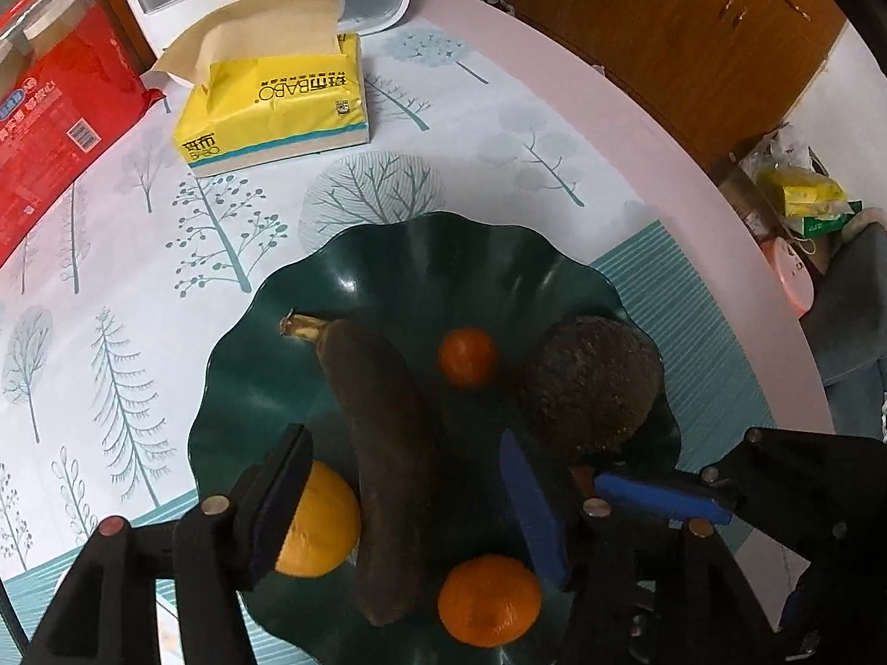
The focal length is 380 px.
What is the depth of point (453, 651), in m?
0.133
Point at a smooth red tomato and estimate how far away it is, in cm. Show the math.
Location: (466, 354)
Endpoints: (467, 327), (467, 387)
Span in the image = 387 - 327 = 60 px
Physical span: about 2.8 cm
Depth = focal length * physical span / span in the image = 380 * 2.8 / 60 = 17.7 cm
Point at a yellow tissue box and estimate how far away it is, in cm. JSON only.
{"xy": [268, 107], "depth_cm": 19.4}
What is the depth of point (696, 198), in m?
0.225
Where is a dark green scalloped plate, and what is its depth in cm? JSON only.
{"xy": [425, 277], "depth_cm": 19.2}
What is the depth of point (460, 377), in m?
0.170
